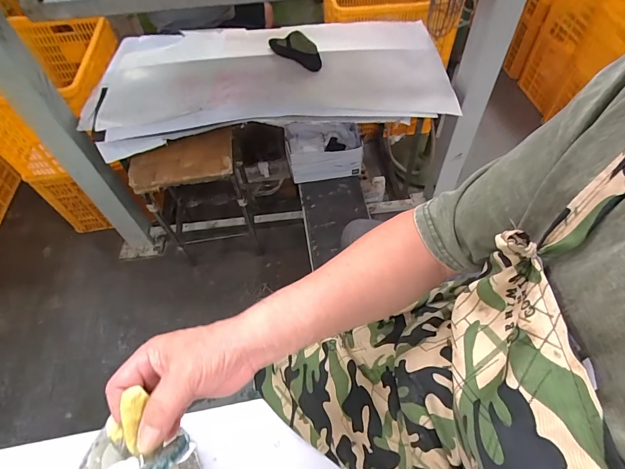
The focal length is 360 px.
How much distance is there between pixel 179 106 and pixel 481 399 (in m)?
1.212

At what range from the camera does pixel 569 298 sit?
223 millimetres

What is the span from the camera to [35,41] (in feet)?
5.347

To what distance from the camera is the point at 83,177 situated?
1446 mm

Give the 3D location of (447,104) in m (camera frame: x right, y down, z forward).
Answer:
(0.452, -0.435, 1.169)

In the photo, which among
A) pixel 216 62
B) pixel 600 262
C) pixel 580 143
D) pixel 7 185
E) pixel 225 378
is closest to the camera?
pixel 600 262

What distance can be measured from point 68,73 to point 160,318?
1.280 meters

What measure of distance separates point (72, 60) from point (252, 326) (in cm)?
197.7

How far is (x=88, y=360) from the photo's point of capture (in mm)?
1464

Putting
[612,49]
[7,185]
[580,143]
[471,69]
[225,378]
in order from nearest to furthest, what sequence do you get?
1. [580,143]
2. [225,378]
3. [471,69]
4. [612,49]
5. [7,185]

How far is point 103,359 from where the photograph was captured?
1.471 metres

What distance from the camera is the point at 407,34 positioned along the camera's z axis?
4.519 feet

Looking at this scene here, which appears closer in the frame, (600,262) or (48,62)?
(600,262)

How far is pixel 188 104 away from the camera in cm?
118.2

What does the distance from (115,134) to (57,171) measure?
58.6 cm

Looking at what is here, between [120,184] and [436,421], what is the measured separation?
1.494 m

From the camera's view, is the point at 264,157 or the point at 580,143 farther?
the point at 264,157

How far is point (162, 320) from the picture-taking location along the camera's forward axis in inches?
62.32

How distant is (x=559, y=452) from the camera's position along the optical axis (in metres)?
0.183

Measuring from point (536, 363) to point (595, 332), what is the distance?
39 millimetres

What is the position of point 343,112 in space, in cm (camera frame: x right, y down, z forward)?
(9.8, -38.2, 112.3)

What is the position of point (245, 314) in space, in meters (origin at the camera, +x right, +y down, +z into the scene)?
(-0.064, 0.076, 0.349)

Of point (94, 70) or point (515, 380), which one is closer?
point (515, 380)
